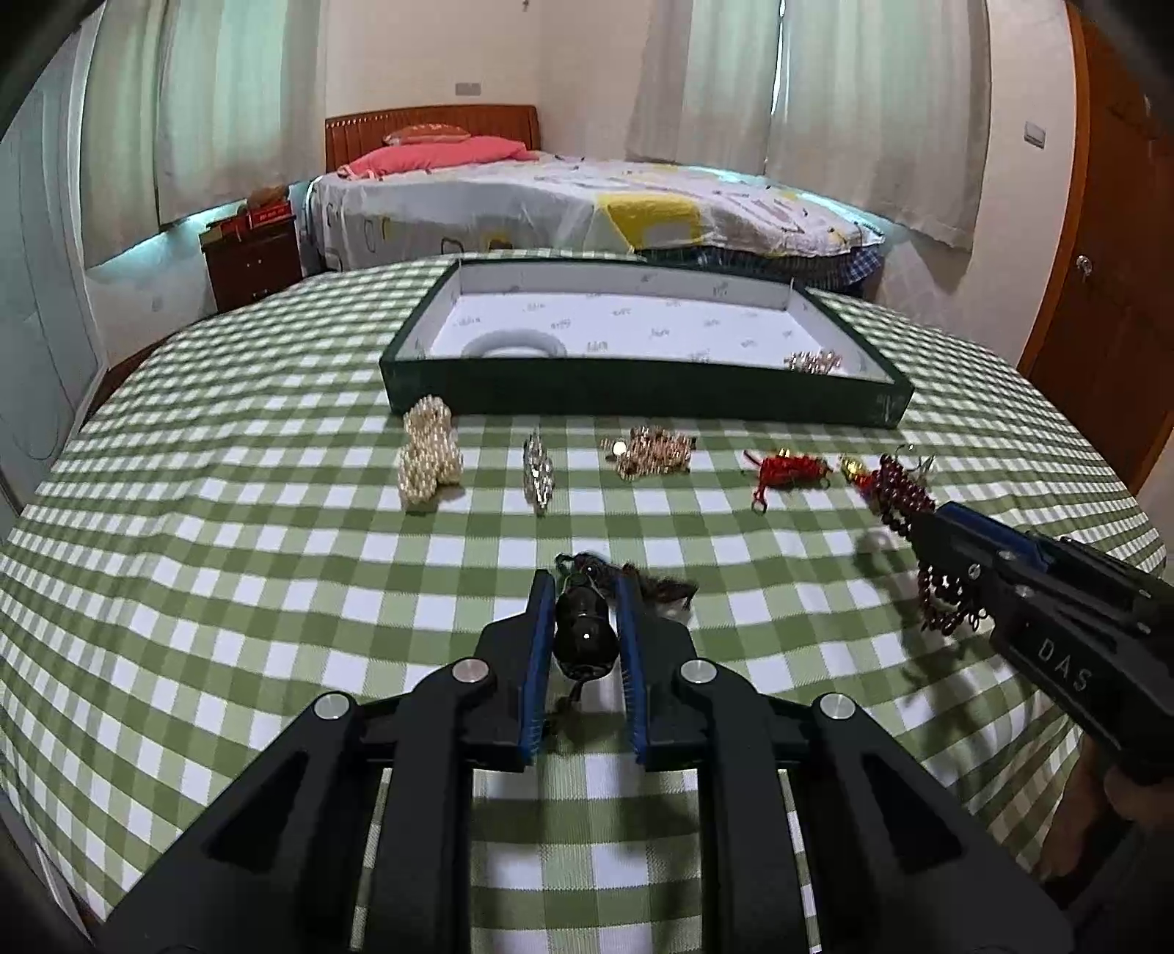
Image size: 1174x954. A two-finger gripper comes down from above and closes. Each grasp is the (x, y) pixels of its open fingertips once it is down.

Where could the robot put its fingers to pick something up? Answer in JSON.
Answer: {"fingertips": [[777, 451], [806, 498]]}

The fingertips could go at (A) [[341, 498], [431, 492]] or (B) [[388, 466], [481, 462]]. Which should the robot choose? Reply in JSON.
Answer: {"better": "B", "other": "finger_hits_object"}

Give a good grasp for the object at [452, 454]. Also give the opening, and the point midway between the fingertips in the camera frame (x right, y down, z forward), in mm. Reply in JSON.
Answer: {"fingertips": [[380, 466], [489, 459]], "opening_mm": 51, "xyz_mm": [-69, -5, 197]}

